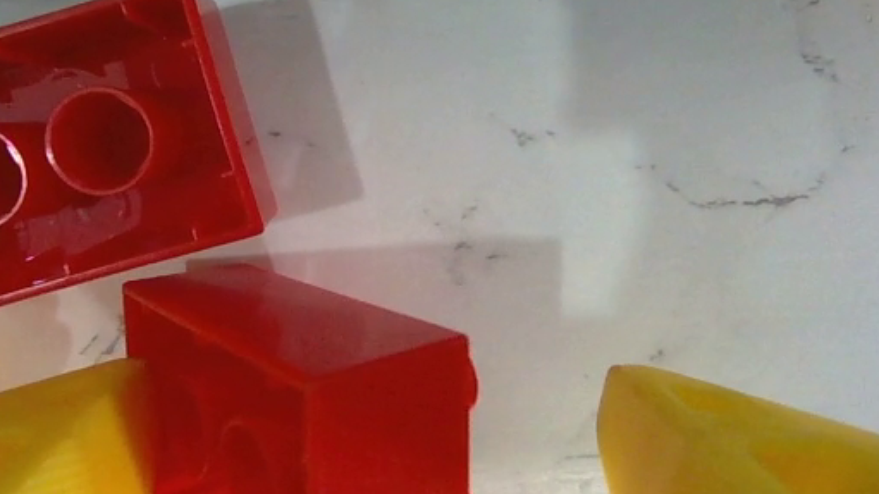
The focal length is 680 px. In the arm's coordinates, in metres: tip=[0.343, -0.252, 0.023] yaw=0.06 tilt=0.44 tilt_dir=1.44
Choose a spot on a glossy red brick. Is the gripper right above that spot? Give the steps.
Glossy red brick: at (308, 451)
Going straight down, the gripper lands at: (381, 398)
Offset right in the picture ≈ -0.010 m
Offset up in the picture ≈ 0.004 m
Picture right, in the arm's axes = (cos(yaw), sin(yaw)) = (cos(0.06), sin(0.06)) = (0.998, 0.060)
Picture up, in the arm's axes = (-sin(yaw), cos(yaw)) = (-0.060, 0.998)
Move = offset right × picture right + offset up × picture up = -0.010 × (0.998, 0.060) + 0.004 × (-0.060, 0.998) = (-0.010, 0.003) m
Goal = tip + move = (0.343, -0.252) + (-0.010, 0.003) = (0.333, -0.249) m
Distance to move = √((-0.010)² + 0.003²) = 0.010 m
Lined up (within 0.02 m)? 0.010 < 0.02, so yes
